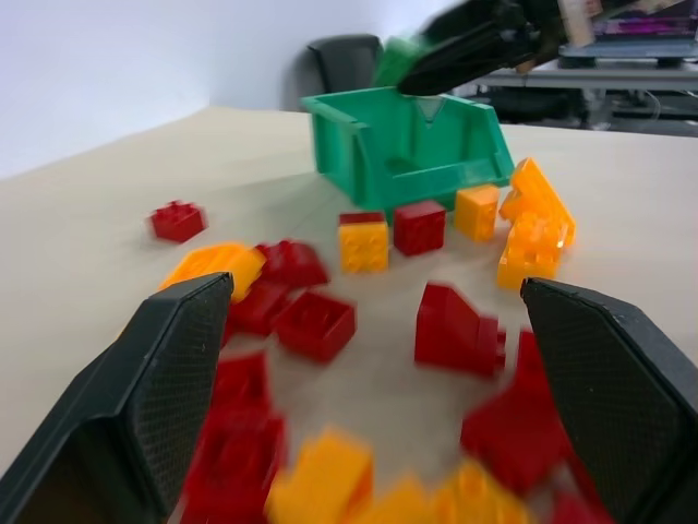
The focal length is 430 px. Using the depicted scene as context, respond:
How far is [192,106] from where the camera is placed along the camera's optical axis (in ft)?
2.330

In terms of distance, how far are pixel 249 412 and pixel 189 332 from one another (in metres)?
0.105

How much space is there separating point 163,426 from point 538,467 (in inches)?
5.07

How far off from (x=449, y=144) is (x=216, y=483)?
0.335m

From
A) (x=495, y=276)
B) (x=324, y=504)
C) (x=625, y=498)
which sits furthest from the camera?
(x=495, y=276)

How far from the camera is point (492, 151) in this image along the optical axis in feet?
1.120

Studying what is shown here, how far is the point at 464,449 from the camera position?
0.570 feet

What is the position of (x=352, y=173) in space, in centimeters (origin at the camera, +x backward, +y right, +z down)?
(-35.6, 0.3, -7.5)

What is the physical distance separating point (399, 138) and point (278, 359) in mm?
309

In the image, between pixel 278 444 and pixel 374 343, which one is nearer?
pixel 278 444

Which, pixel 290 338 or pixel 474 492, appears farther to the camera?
pixel 290 338

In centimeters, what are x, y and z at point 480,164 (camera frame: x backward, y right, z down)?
(-33.5, 10.2, -7.8)

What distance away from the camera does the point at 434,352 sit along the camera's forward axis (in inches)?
8.18

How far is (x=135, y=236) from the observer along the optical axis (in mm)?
363

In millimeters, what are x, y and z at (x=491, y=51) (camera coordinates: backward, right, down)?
(-283, 95, -141)

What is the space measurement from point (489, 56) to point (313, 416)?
0.835 feet

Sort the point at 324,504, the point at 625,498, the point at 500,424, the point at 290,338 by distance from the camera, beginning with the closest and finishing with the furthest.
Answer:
the point at 625,498 < the point at 324,504 < the point at 500,424 < the point at 290,338

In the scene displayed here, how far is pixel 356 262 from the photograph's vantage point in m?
0.287

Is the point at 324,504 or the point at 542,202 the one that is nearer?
the point at 324,504

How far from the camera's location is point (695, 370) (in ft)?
0.202

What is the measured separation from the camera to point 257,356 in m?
0.186

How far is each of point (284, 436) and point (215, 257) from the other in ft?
0.398

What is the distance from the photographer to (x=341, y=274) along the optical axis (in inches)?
11.74
